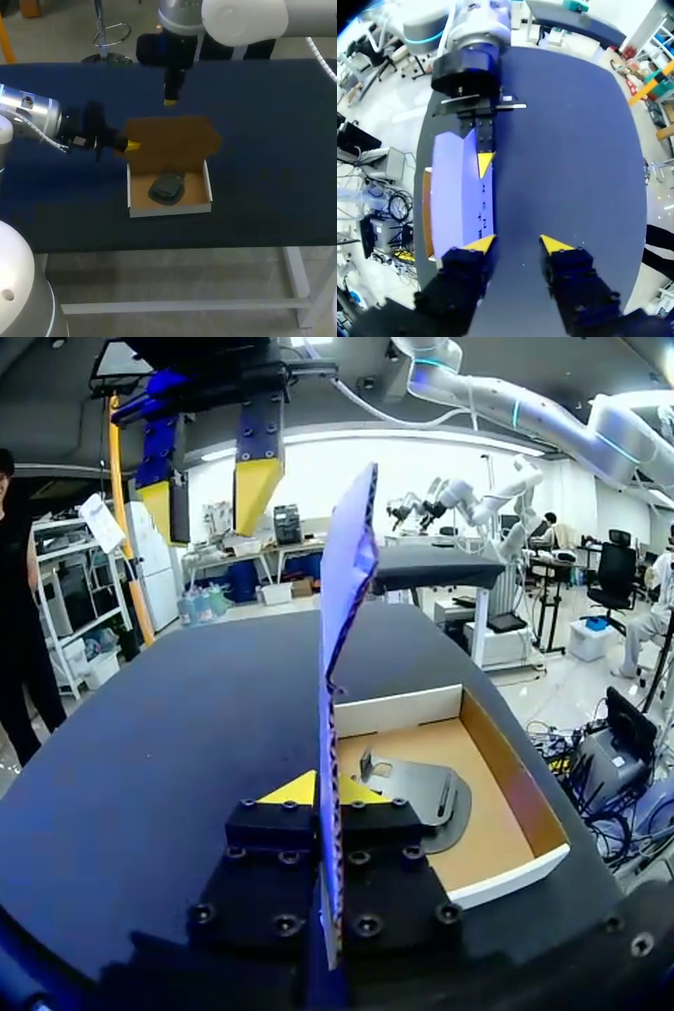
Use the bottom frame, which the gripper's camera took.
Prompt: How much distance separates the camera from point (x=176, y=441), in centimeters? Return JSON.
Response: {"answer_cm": 10.4}

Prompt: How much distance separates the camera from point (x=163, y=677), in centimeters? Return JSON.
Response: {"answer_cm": 46.7}

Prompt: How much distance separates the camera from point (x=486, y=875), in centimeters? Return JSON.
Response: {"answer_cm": 14.2}

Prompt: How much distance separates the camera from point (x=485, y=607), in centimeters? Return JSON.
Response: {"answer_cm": 138.9}

